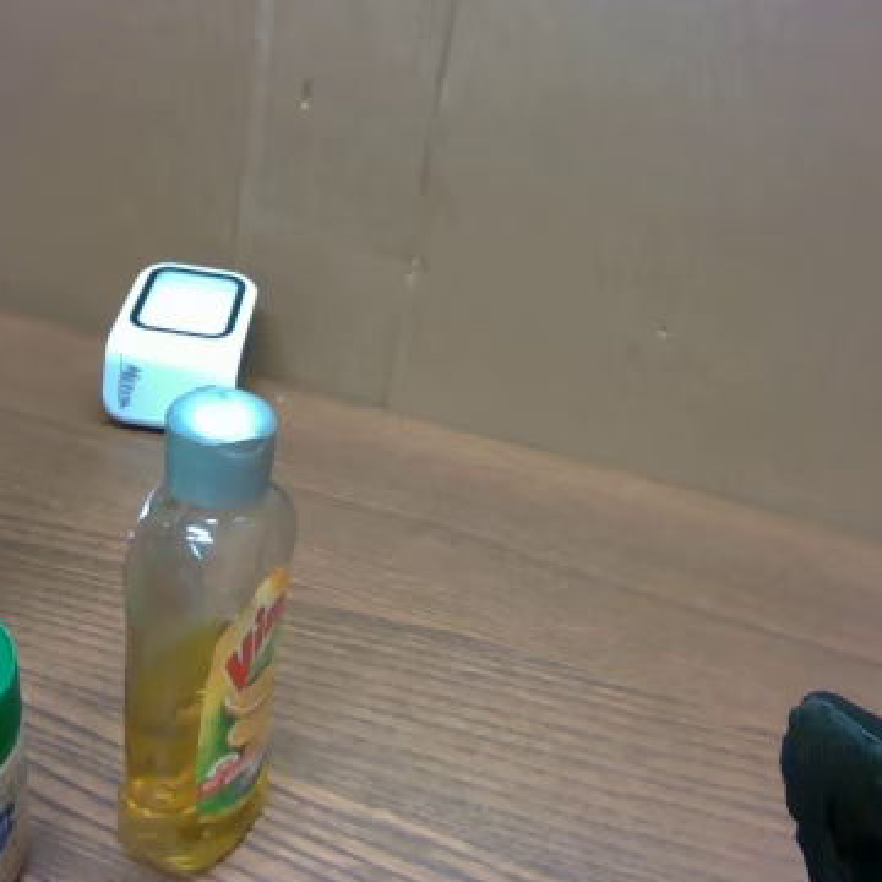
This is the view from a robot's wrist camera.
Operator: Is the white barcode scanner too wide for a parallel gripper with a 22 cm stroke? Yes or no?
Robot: No.
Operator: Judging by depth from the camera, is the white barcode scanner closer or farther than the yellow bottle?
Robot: farther
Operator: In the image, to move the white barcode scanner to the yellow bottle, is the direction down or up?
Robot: down
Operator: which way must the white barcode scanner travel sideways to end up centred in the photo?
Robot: right
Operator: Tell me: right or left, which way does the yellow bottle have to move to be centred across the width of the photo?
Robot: right
